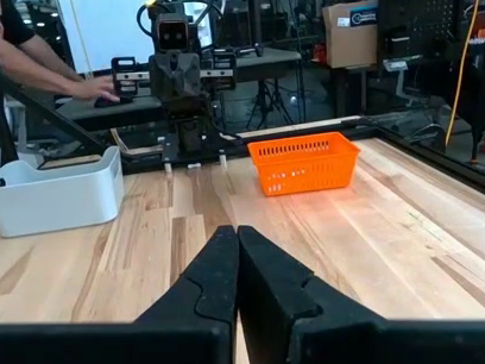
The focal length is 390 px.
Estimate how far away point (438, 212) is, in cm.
46.8
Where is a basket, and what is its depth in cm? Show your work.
Position in the image: (306, 163)
Opposite edges: (257, 169), (355, 157)
Size in the image = √((355 - 257)² + (169 - 157)²) = 99 px
Actual size ≈ 13.9 cm
Depth = focal length · actual size / size in the image = 390 · 13.9 / 99 = 54.8 cm
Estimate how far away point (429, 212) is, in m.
0.471
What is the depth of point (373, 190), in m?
0.545
